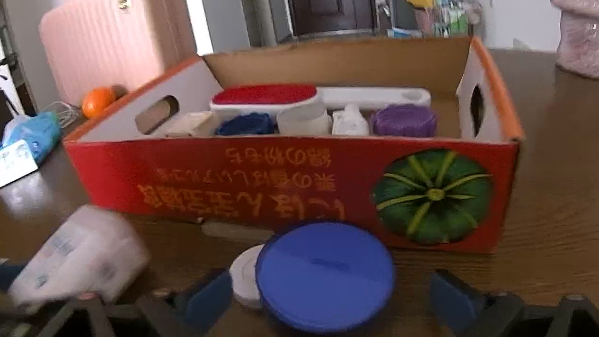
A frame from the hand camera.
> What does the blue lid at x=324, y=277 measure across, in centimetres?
6.4 cm
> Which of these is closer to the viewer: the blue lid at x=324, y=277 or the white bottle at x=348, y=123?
The blue lid
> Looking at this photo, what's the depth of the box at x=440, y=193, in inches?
6.3 in
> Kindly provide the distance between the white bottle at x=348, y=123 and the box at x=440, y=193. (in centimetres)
12.2 cm
